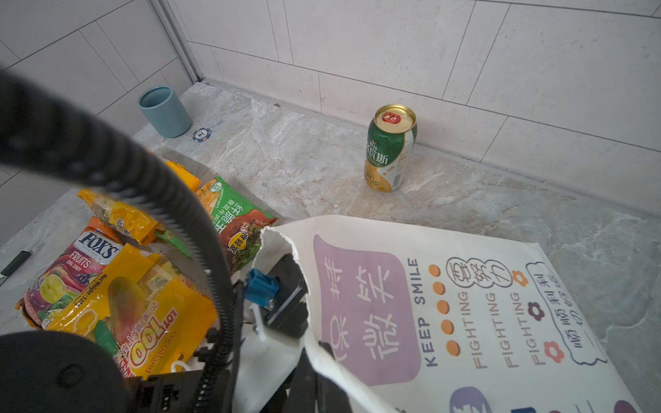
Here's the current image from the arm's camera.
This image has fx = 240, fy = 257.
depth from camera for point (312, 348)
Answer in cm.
approximately 8.5 centimeters
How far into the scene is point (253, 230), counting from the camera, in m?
approximately 0.356 meters
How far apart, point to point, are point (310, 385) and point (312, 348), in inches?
approximately 0.6 inches
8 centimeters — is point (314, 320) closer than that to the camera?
no
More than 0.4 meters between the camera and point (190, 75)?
yes
